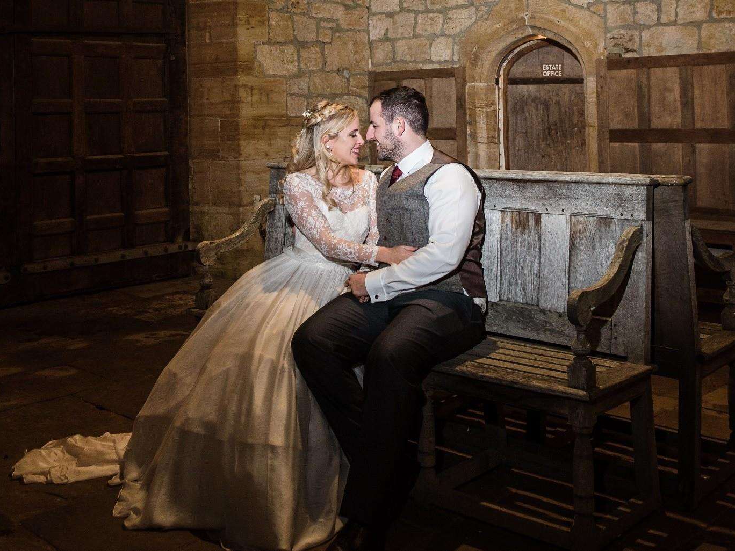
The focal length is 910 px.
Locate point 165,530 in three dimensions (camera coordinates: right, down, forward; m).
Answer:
(-0.68, 0.86, 3.07)

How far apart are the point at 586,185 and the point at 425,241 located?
623mm

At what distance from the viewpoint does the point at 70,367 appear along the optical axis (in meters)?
4.98

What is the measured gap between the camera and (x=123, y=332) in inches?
227

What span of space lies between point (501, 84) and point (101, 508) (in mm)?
5375

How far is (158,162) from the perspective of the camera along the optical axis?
7411 millimetres

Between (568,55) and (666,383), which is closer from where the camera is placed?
(666,383)

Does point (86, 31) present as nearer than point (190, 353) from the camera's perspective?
No

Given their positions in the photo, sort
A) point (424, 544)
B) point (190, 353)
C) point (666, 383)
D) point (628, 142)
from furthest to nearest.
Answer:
point (628, 142) → point (666, 383) → point (190, 353) → point (424, 544)

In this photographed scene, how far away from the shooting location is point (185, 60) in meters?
7.45

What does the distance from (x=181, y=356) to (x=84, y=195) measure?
3.79 meters

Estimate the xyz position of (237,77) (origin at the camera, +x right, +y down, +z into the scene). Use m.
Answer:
(-1.03, -1.57, 7.20)

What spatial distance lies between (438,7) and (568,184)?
14.8 feet

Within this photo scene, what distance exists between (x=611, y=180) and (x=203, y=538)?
73.7 inches

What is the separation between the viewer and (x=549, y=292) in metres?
3.49

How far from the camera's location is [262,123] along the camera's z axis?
7383 millimetres

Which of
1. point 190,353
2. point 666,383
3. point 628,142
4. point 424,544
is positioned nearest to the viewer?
point 424,544

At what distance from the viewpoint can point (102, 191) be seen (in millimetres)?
7055

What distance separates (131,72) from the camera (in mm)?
7129

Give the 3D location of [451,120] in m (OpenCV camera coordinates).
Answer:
(0.71, -1.30, 7.64)

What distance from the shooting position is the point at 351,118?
3684 mm

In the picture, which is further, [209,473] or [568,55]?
[568,55]

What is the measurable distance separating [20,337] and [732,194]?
4.76 meters
